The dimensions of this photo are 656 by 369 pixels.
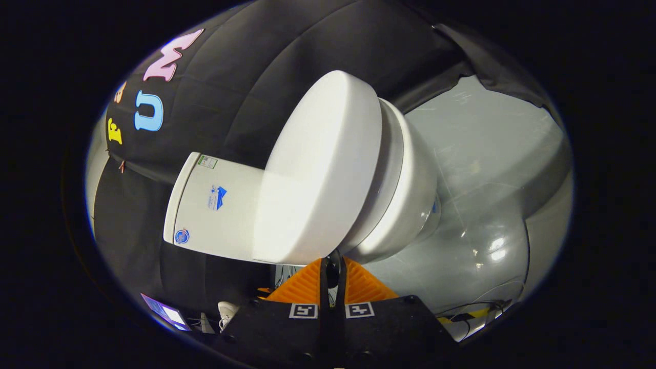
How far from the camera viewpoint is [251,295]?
0.952 m

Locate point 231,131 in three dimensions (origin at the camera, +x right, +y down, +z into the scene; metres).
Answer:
(-0.481, -0.327, 0.649)

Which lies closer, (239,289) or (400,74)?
(400,74)

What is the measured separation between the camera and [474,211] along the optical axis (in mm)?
267

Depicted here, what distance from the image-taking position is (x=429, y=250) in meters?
0.331

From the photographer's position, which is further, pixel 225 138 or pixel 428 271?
pixel 225 138

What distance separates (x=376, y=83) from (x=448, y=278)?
73.0 centimetres

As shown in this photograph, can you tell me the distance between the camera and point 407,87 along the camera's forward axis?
48.3 cm

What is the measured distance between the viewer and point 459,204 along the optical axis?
303 millimetres

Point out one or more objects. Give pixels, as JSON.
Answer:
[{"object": "white ceramic bowl", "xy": [405, 204]}, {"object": "smooth white plastic toilet lid", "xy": [320, 168]}]

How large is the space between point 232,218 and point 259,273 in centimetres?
97.8

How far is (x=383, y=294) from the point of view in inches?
3.14

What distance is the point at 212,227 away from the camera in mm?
375

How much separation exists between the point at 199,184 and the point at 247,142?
418mm

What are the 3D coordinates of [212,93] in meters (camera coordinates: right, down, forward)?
(-0.487, -0.459, 0.430)

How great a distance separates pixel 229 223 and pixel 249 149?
0.535 m

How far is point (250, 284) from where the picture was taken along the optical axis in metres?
0.994

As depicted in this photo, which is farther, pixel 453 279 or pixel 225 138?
pixel 225 138
